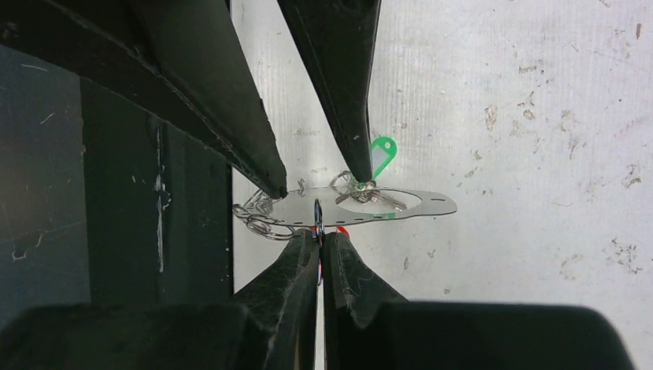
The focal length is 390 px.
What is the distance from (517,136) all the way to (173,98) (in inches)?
12.31

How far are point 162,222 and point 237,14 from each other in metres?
0.20

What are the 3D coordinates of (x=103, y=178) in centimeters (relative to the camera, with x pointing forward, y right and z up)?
(35.3, -20.5, 0.6)

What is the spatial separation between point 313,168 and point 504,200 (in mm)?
170

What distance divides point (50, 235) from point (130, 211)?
0.275ft

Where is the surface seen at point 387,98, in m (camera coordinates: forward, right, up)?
(0.335, 0.053, 0.075)

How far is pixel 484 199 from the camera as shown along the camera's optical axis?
337 mm

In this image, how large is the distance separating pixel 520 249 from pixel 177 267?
0.31 metres

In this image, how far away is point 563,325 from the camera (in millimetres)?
33

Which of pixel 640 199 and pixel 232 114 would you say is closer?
pixel 232 114

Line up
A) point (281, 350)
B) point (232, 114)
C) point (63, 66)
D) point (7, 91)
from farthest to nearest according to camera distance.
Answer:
point (7, 91) > point (232, 114) > point (63, 66) > point (281, 350)

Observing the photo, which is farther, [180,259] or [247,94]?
[180,259]

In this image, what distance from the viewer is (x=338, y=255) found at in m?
0.11

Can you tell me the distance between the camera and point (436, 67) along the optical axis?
331 mm

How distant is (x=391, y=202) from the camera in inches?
13.46

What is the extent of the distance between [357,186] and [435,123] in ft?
0.28

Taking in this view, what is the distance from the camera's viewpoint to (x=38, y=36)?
0.07 meters

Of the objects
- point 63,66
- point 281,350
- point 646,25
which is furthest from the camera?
point 646,25

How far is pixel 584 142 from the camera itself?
1.080ft

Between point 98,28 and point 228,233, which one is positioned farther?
point 228,233

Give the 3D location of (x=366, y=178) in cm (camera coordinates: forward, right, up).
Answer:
(14.0, 1.5, 0.2)

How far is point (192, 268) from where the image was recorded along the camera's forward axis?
0.36 m

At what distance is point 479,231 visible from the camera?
0.34 meters
